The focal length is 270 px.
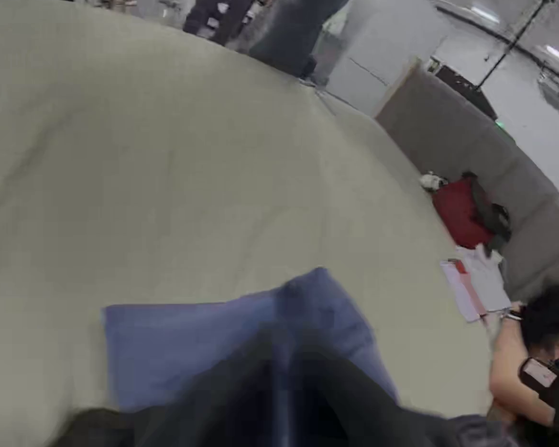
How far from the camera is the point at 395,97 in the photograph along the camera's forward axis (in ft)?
3.545

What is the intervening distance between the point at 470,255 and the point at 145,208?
2.686ft

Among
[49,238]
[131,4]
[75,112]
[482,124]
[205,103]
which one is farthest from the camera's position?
[131,4]

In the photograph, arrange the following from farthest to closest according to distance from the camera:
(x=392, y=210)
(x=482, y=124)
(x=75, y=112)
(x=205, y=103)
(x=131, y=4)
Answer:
1. (x=131, y=4)
2. (x=482, y=124)
3. (x=392, y=210)
4. (x=205, y=103)
5. (x=75, y=112)

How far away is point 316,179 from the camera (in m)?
0.472

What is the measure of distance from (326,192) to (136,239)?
0.327m

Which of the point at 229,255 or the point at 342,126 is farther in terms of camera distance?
the point at 342,126

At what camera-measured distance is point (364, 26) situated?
7.980 ft

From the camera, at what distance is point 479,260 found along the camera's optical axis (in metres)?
0.665

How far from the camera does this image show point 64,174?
0.708 ft

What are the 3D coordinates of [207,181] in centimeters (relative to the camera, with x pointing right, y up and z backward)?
(-8.8, 5.0, -32.4)

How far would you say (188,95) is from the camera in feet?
1.426

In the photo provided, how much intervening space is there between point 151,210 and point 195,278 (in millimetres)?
83

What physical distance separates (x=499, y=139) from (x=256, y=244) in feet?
3.022

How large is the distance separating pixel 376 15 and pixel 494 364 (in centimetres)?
326.0

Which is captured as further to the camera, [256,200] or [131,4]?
[131,4]

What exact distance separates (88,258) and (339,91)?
11.158ft

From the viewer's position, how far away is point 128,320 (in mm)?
177

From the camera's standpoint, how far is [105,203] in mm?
227

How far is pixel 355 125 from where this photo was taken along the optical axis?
887mm

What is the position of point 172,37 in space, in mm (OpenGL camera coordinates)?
(-306, 517, -610)

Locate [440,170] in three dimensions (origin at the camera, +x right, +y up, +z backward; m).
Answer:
(0.601, 0.191, -0.888)

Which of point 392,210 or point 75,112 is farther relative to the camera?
point 392,210
